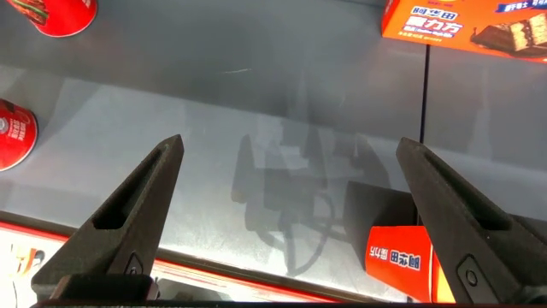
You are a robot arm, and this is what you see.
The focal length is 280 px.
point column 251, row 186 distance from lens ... 26.9 cm
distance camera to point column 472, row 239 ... 7.9 cm
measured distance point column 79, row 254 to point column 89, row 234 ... 0.6 cm
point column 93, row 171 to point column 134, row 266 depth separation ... 19.4 cm
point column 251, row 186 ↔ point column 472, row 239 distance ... 20.5 cm
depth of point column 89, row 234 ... 7.4 cm
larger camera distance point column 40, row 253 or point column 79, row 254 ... Point column 40, row 253
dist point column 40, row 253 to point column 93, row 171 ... 8.3 cm
